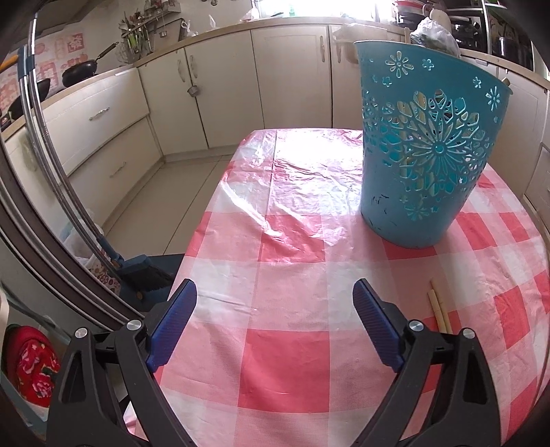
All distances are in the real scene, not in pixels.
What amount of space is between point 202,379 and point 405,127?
204 mm

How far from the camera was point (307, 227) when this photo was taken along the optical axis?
0.633 feet

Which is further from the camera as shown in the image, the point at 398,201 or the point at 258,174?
the point at 258,174

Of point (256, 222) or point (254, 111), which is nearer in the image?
point (256, 222)

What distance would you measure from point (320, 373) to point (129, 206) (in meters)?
1.288

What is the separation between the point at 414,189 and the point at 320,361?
0.131m

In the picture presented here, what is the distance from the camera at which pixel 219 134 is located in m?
1.153

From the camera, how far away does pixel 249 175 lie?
262 millimetres

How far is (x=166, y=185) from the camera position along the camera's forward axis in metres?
1.122

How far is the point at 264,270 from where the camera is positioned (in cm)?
16.4

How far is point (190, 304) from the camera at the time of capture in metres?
0.103

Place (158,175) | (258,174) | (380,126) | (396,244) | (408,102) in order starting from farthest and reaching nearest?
(158,175) → (258,174) → (396,244) → (380,126) → (408,102)

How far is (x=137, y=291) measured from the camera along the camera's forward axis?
19.76 inches

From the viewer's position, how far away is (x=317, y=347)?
0.383 ft

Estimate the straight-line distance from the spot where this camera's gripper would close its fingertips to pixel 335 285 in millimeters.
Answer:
51

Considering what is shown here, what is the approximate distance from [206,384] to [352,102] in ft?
3.831

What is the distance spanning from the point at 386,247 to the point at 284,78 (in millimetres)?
1025

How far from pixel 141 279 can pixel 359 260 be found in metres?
0.528

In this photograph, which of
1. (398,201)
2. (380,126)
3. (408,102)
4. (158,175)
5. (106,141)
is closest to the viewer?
(408,102)

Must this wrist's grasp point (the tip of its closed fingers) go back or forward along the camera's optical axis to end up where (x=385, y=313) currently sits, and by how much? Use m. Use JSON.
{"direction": "back", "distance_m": 0.053}

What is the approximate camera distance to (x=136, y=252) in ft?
2.572

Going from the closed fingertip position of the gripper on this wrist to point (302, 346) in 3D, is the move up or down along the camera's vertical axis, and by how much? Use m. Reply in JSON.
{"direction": "down", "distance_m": 0.044}

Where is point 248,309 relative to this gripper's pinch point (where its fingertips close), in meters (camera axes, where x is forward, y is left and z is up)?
(0.010, 0.017, -0.026)

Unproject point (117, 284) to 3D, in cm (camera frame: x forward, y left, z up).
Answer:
(54.6, 52.2, -20.4)

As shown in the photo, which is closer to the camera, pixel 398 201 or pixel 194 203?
pixel 398 201

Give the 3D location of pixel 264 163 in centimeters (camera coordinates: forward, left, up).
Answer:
(28.1, 1.2, 8.2)

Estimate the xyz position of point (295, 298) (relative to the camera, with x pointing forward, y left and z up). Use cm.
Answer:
(14.4, -1.6, -5.4)
